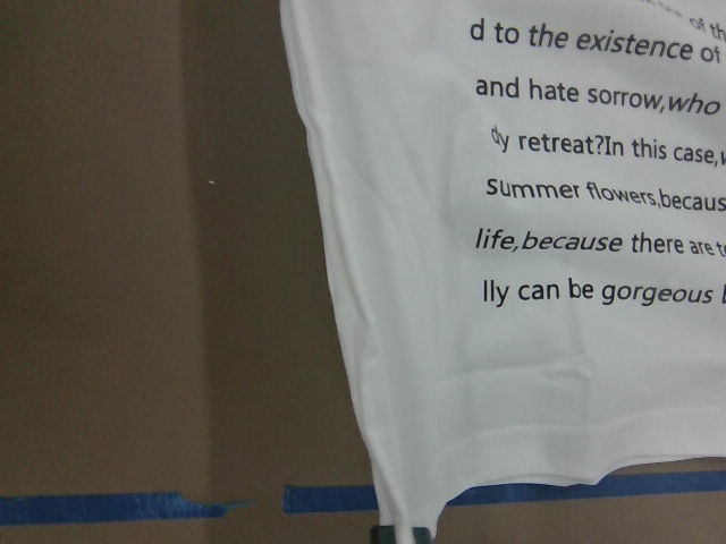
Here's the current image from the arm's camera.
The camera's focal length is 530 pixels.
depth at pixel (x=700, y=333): 24.0 centimetres
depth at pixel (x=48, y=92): 18.0 centimetres
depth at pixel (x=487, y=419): 21.6 centimetres
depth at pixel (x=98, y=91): 18.4 centimetres
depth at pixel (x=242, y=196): 19.6 centimetres
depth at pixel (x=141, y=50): 18.7 centimetres
